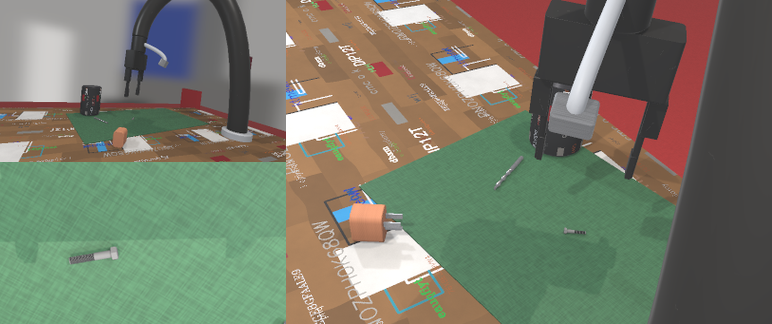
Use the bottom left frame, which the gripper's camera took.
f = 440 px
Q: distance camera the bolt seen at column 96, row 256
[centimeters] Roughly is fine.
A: 22 cm.
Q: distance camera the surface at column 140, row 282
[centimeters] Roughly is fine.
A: 23 cm.
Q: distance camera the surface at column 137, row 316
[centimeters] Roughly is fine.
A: 24 cm.
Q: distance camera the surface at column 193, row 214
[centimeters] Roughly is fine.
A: 22 cm.
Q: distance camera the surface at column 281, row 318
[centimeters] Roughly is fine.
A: 25 cm.
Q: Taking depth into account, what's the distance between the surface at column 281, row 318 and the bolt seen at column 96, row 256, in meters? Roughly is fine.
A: 0.11 m.
